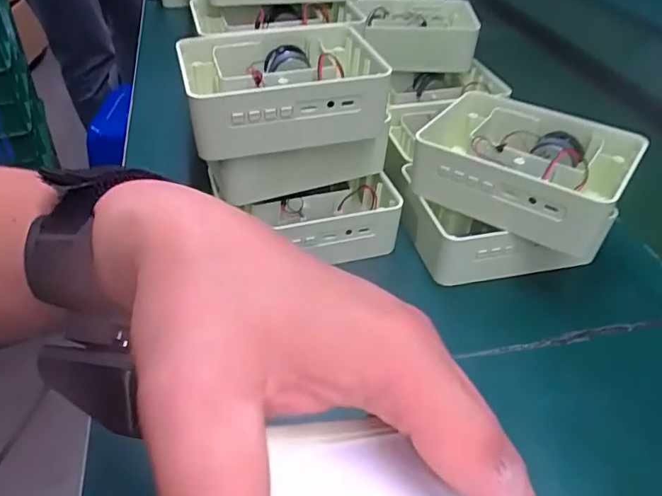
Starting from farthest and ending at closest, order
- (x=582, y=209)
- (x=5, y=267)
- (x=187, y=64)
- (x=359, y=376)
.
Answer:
1. (x=187, y=64)
2. (x=582, y=209)
3. (x=5, y=267)
4. (x=359, y=376)

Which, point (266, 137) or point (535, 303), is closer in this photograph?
point (266, 137)

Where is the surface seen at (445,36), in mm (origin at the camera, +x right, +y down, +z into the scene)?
(120, -223, 563)

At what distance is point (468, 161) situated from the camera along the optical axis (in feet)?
1.22

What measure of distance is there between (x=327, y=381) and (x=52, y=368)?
139 mm

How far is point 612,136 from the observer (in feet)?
1.32

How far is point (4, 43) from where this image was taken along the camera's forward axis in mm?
934

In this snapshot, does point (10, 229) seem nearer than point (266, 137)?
Yes

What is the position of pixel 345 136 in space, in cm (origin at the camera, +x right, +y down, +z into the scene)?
(1.0, -8.0, 37.9)

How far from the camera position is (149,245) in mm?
161

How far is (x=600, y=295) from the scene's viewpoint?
42.4cm

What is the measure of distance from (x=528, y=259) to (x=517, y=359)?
0.09m

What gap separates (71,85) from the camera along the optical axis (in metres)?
1.49

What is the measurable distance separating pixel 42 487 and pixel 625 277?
1.09 metres

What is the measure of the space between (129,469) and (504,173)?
293mm

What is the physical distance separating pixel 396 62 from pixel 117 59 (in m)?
1.20

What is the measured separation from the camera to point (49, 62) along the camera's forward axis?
2.01 m

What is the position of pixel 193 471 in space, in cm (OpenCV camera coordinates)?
(-2.8, 4.6, 10.7)

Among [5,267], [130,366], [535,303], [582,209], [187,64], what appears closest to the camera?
[130,366]

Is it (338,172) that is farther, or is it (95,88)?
(95,88)

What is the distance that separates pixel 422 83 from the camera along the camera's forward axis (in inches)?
23.97

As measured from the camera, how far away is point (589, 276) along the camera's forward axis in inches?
16.96

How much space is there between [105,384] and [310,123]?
23.4cm
